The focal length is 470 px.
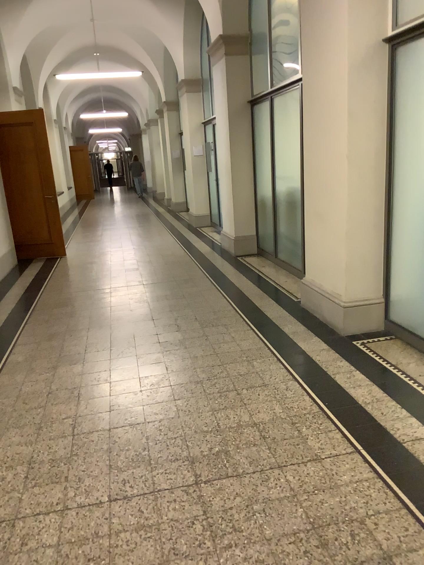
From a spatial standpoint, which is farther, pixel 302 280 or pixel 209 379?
pixel 302 280

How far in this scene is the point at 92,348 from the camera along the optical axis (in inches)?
152

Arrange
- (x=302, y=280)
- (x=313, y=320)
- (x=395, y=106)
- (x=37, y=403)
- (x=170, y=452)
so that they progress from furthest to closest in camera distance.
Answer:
(x=302, y=280) > (x=313, y=320) > (x=395, y=106) > (x=37, y=403) > (x=170, y=452)

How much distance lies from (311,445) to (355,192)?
1990 mm

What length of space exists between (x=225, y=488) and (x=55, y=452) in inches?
37.9

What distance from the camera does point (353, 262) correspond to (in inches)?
145

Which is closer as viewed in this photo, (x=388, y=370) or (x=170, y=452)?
(x=170, y=452)

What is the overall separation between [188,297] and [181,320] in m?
0.63

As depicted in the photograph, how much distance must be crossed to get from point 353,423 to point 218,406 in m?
0.78

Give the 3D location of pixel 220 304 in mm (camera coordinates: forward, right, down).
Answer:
(4707, 80, 238)

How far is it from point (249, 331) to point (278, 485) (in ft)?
6.39

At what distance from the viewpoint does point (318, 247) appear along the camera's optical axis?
13.8 ft

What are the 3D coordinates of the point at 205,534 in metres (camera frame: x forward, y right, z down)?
(1.88, -0.03, 1.01)

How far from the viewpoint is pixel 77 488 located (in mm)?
2215

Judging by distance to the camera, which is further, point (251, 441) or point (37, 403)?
point (37, 403)

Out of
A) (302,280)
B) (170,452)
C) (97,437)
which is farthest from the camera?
(302,280)

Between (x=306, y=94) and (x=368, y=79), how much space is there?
0.54 meters

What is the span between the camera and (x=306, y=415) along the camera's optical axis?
2.68 meters

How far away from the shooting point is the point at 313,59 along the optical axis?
3.65 metres

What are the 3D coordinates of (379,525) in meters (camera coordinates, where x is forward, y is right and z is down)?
(1.87, 0.66, 0.97)

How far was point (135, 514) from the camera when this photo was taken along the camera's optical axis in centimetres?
202

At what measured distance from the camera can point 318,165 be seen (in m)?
3.93

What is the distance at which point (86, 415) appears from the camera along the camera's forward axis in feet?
9.30
